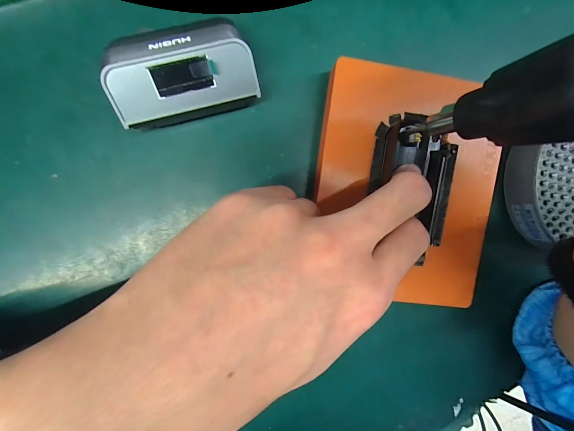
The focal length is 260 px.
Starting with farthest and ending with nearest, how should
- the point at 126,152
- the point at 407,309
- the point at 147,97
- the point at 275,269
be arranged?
1. the point at 407,309
2. the point at 126,152
3. the point at 147,97
4. the point at 275,269

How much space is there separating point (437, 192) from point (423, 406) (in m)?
0.16

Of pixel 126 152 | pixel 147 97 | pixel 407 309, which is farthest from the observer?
pixel 407 309

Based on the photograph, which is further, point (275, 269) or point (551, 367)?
point (551, 367)

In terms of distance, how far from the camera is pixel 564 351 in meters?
0.15

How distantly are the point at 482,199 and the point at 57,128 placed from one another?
10.01 inches

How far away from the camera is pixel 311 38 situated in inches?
6.26

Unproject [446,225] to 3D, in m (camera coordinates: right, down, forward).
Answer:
(0.099, 0.007, 0.160)

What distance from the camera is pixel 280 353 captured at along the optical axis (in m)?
0.08

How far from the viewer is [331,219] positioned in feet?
0.32

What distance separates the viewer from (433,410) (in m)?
0.19

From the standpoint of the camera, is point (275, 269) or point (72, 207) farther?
point (72, 207)

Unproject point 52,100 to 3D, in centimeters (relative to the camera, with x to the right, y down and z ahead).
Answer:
(-13.0, -6.4, 14.3)

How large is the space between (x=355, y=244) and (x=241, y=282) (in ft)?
0.14

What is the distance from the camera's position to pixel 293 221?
94 mm

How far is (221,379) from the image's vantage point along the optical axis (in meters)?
0.08

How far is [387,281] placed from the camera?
0.330 feet

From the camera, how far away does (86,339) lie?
2.93 inches

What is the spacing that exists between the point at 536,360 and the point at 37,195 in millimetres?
321

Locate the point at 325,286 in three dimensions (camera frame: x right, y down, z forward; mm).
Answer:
(13, 24, 89)

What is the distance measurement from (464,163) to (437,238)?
48 mm

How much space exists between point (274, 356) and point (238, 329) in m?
0.01

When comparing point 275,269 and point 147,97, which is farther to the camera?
point 147,97
